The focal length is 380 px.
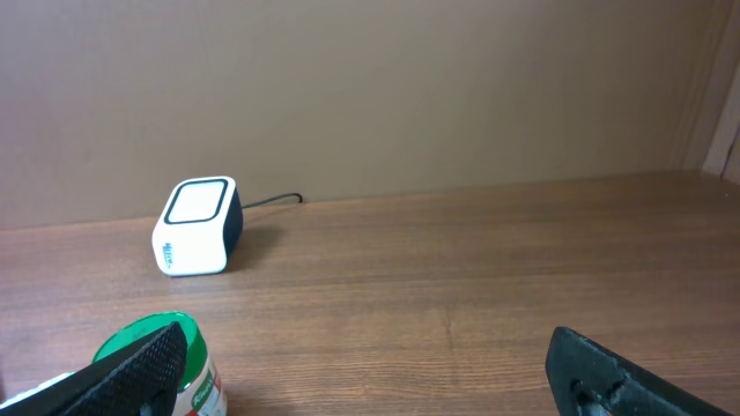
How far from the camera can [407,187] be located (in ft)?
2.090

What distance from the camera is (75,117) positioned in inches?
22.83

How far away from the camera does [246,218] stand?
610 mm

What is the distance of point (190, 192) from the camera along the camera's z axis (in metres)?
0.508

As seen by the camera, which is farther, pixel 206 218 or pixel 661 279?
pixel 206 218

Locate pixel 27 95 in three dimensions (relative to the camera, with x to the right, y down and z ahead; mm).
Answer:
(-516, -169, 565)

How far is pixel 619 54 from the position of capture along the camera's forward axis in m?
0.539

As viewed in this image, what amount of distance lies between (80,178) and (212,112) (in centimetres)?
26.8

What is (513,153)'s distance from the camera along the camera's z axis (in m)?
0.609

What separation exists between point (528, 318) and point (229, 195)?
386mm

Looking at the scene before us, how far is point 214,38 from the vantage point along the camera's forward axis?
52.8cm

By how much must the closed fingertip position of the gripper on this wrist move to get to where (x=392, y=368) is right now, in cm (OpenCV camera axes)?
(2.2, 10.1, 22.0)

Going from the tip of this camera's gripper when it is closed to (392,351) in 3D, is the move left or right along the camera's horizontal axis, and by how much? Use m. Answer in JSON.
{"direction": "right", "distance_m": 0.023}

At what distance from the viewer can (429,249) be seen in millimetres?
478

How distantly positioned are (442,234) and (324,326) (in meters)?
0.216

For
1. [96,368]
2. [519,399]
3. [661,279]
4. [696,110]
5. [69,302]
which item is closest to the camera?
[96,368]

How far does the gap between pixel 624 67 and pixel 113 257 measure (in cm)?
79.6

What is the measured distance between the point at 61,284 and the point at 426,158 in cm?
54.3

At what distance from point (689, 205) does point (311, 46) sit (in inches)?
22.64

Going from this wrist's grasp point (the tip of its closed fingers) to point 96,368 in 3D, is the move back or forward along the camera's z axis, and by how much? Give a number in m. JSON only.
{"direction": "back", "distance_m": 0.026}

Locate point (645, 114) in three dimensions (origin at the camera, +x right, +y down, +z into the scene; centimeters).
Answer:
(43.5, -14.3, 57.8)

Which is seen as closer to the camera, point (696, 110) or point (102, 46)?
point (102, 46)

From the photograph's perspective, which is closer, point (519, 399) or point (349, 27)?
point (519, 399)

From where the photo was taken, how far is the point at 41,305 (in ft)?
1.471

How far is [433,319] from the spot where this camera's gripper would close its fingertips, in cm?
28.5

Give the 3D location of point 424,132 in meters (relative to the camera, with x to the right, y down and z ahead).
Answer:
(0.092, -0.117, 0.592)

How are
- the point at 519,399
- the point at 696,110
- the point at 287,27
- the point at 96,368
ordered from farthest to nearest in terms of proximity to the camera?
the point at 696,110
the point at 287,27
the point at 519,399
the point at 96,368
